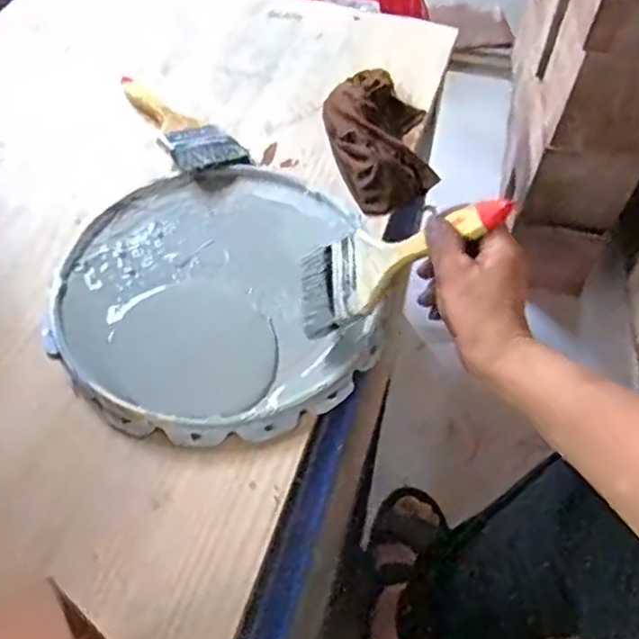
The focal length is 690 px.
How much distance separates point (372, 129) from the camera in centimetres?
72.0

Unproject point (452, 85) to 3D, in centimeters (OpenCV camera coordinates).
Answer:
(23.5, -41.6, 123.0)

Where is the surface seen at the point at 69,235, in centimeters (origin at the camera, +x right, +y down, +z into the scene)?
(-24.2, -8.2, 67.2)

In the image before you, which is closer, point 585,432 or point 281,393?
point 585,432

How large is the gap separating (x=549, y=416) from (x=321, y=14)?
66.3 cm

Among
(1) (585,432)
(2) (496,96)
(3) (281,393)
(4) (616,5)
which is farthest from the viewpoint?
(2) (496,96)

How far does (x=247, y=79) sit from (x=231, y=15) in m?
0.13

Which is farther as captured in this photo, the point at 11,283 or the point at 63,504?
the point at 11,283

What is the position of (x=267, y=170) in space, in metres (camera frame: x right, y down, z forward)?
(-0.053, -0.153, 0.713)

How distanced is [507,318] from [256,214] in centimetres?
31.8

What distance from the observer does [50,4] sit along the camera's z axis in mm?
903

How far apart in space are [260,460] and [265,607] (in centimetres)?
10.7

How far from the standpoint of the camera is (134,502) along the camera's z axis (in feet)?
1.74

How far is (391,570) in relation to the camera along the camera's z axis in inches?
28.11

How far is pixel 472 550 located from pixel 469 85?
0.84 metres

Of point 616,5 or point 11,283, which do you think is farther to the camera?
point 616,5

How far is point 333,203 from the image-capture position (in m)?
0.69

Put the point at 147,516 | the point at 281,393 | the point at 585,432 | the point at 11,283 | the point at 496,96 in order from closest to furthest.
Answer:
1. the point at 585,432
2. the point at 147,516
3. the point at 281,393
4. the point at 11,283
5. the point at 496,96

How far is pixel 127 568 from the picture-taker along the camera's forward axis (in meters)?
0.50

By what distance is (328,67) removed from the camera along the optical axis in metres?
0.82

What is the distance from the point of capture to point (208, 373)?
1.932 ft

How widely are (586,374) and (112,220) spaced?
18.30 inches

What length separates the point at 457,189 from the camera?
4.204ft
